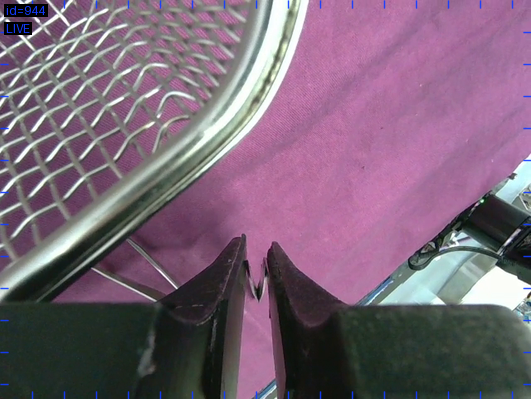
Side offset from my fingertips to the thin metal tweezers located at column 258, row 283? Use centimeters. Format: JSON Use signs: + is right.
{"right_cm": 0.1}

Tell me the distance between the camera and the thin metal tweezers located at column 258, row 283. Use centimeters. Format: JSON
{"value_cm": 21.9}

